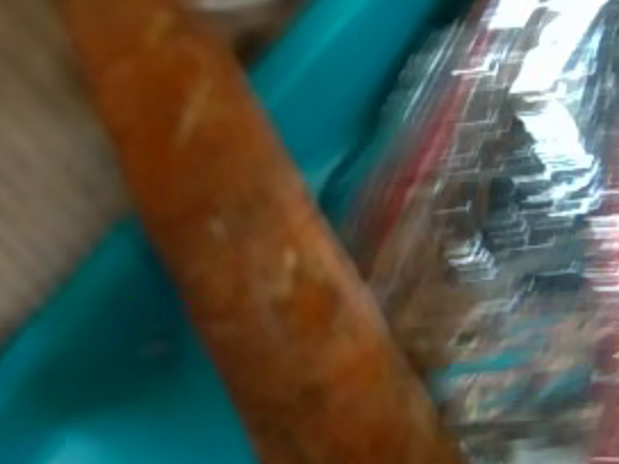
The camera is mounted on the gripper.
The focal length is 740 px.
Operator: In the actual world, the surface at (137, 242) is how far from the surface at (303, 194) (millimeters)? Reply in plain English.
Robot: Measured in 3D, the distance from the surface at (137, 242) to the surface at (303, 194) is 34 mm.
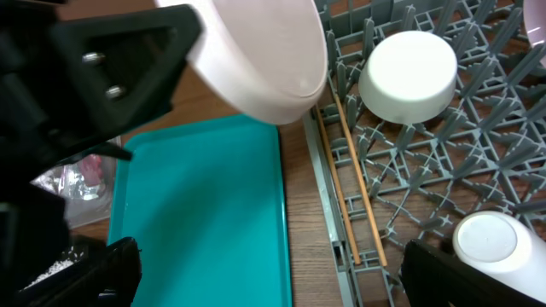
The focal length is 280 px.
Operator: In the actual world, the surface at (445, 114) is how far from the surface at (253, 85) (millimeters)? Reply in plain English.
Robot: Measured in 3D, the distance from the surface at (445, 114) to the surface at (253, 85) is 305 mm.
